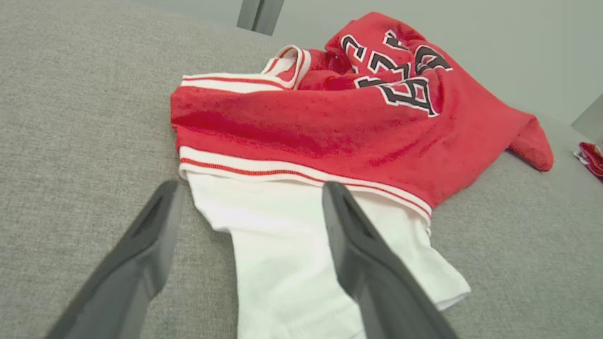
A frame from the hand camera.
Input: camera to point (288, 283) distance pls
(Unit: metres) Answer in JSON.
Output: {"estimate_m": 0.165}
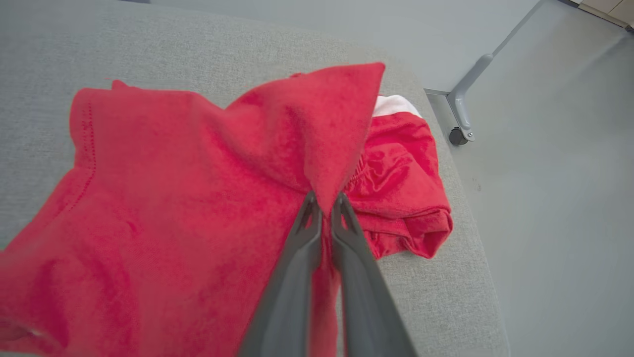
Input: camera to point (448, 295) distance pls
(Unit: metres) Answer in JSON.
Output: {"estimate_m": 0.211}
